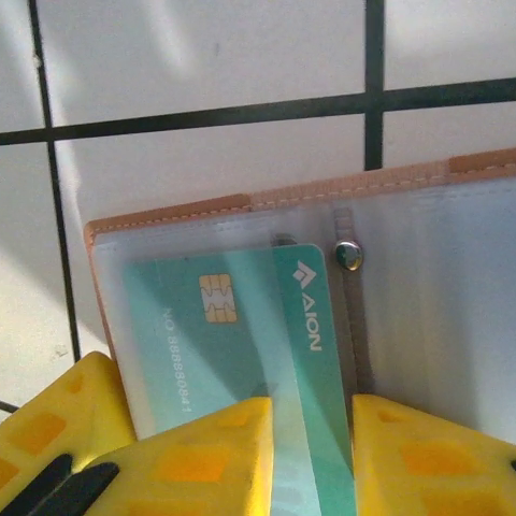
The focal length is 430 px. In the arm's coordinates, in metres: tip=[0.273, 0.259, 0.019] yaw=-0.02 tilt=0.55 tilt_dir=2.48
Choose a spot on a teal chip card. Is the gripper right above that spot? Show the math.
Teal chip card: at (205, 323)
Where the gripper would land: (311, 419)
Offset right in the picture ≈ -0.022 m
Offset up in the picture ≈ 0.022 m
Picture right, in the arm's axes = (cos(yaw), sin(yaw)) = (cos(-0.02), sin(-0.02)) = (1.000, -0.020)
Picture up, in the arm's axes = (-sin(yaw), cos(yaw)) = (0.020, 1.000)
Move = offset right · picture right + offset up · picture up = -0.022 · (1.000, -0.020) + 0.022 · (0.020, 1.000) = (-0.022, 0.022) m
Goal = tip + move = (0.273, 0.259) + (-0.022, 0.022) = (0.251, 0.281) m
Distance to move = √((-0.022)² + 0.022²) = 0.031 m
Lined up (within 0.02 m)? 0.031 ≥ 0.02, so no
